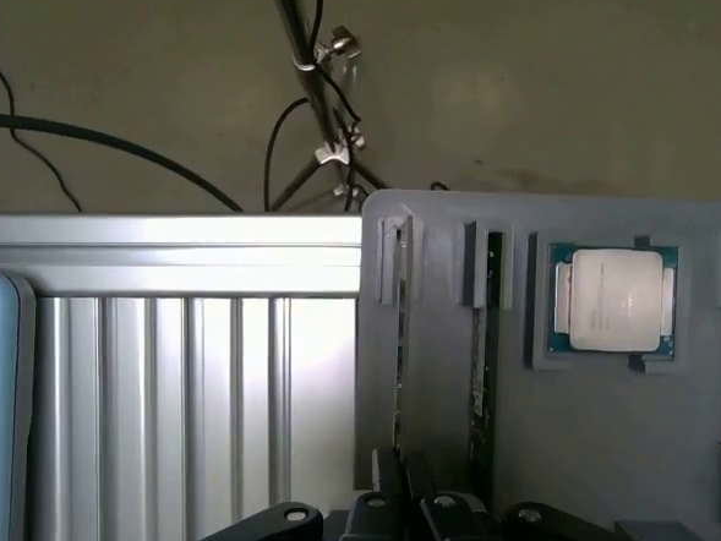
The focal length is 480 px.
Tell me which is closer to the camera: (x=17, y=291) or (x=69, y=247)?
(x=17, y=291)

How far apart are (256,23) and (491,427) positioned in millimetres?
1133

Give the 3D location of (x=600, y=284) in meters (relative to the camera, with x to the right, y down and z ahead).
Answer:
(0.099, 0.006, 0.197)

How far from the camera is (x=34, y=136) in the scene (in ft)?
3.570

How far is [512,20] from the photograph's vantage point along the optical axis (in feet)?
3.569

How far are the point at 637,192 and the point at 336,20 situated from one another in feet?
2.544

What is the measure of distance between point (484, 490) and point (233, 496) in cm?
11.4

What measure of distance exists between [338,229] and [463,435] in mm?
107

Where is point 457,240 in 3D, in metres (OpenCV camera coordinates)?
(0.042, -0.013, 0.210)

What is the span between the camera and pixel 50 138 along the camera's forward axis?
1.087 meters

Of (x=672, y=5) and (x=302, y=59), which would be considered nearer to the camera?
(x=302, y=59)

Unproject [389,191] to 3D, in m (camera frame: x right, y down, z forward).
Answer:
(0.013, -0.035, 0.213)

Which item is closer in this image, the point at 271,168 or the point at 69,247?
the point at 69,247

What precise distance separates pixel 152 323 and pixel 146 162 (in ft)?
3.221

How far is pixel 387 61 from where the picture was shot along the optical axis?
42.65 inches

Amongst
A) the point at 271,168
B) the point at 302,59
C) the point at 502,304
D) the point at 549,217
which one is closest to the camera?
the point at 502,304

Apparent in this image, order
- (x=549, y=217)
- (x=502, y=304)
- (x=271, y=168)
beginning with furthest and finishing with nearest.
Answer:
(x=271, y=168), (x=549, y=217), (x=502, y=304)

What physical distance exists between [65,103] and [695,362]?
127.3cm

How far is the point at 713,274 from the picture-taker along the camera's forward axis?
8.25 inches

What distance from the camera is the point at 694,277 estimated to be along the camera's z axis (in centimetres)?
20.9

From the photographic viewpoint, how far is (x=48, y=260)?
22.2 cm

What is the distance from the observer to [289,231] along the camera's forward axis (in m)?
0.221

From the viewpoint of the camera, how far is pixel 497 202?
21.1 centimetres
